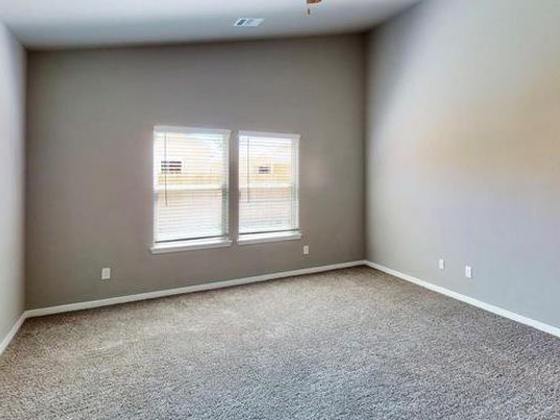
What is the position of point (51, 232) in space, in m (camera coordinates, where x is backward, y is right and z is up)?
(-4.56, -2.22, -0.19)

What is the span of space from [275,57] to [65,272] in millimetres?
3358

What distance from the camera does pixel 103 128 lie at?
4.61 meters

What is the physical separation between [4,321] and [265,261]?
2.66 meters

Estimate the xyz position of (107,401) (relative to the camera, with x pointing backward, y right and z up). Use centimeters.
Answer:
(-284, -101, -115)

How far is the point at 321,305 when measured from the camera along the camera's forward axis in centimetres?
446

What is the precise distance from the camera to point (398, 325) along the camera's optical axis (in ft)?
12.4

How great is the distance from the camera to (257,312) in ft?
14.3

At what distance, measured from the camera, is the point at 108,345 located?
12.2 feet

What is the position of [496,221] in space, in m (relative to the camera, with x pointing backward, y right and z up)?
(-3.92, 2.14, -0.12)

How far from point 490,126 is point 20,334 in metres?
4.67

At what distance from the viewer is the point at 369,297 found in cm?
463

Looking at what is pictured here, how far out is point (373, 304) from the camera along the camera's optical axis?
442 cm

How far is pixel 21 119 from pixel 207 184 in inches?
75.0

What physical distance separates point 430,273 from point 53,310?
3999 millimetres

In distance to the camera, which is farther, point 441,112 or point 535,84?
point 441,112

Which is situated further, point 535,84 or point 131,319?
point 131,319

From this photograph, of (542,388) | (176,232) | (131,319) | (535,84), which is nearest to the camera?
(542,388)

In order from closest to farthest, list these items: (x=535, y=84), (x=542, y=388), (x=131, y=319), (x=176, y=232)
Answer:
(x=542, y=388) < (x=535, y=84) < (x=131, y=319) < (x=176, y=232)

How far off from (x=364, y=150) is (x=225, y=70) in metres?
2.24

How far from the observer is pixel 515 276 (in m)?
3.74

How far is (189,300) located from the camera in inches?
190

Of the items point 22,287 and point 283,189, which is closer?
point 22,287
